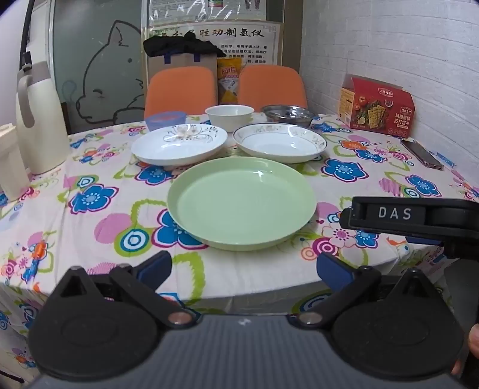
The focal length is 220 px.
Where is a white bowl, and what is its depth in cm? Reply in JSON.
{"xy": [230, 116], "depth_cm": 46.4}
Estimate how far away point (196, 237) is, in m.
0.214
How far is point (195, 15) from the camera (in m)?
1.083
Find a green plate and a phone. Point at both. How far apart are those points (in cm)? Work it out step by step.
Green plate: pixel (242, 201), depth ≈ 28.9 cm
Phone: pixel (421, 154), depth ≈ 45.7 cm
Offset in the image plane ≈ 49.4 cm
Depth offset = 45.7 - 28.9 = 16.8 cm
Straight-line distance = √(offset in the image plane² + depth offset²) = √(49.4² + 16.8²) = 52.2 cm
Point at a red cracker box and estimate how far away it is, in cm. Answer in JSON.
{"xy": [375, 107], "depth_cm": 54.6}
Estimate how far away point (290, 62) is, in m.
1.378
